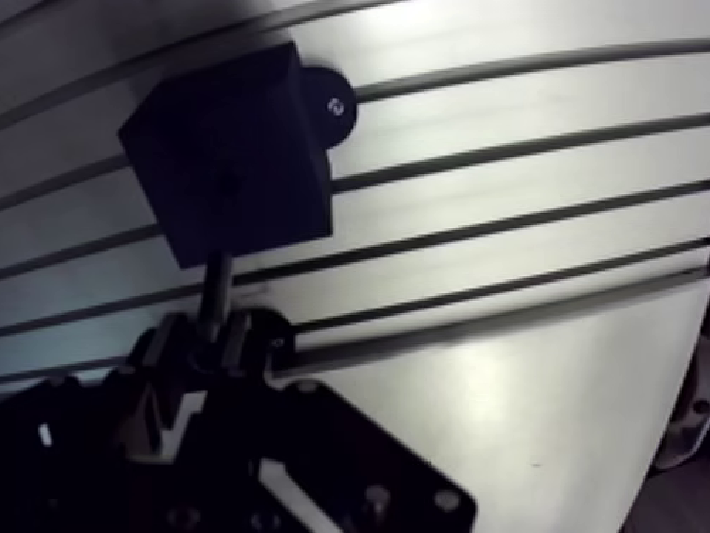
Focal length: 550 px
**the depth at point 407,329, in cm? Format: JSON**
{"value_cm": 37.6}

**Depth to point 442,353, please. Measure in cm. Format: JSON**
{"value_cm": 37.5}

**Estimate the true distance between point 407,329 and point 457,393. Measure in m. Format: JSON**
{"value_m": 0.072}

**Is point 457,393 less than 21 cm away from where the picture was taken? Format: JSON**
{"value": false}

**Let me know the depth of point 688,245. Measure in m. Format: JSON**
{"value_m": 0.350}

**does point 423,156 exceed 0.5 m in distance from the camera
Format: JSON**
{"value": false}

